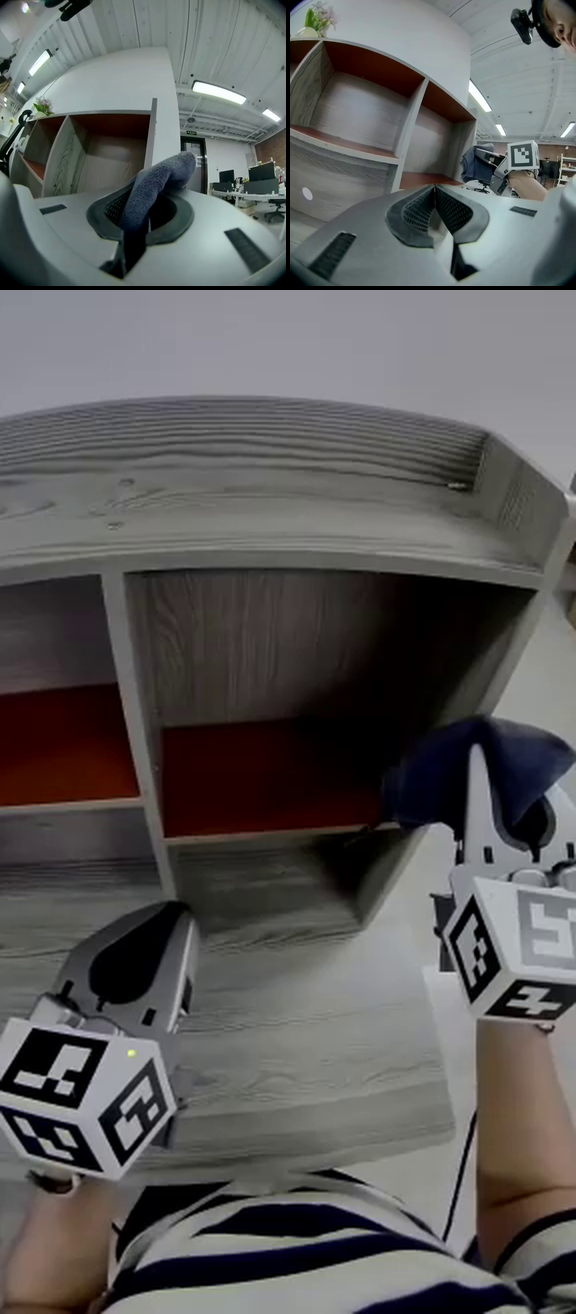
Between the cloth at pixel [475, 165] and the spot at [456, 166], the distance is 4in.
Between the spot at [511, 159] and the spot at [482, 171], the distance is 4in.
Between the spot at [478, 83] and the spot at [477, 189], the distance is 125in.
Between the spot at [403, 205] and the spot at [437, 150], the distance is 13in.
In this photo, of the cloth at pixel [475, 165] and the spot at [478, 83], the more distant one is the spot at [478, 83].
Seen from the camera, the spot at [403, 205] lies at a depth of 2in.
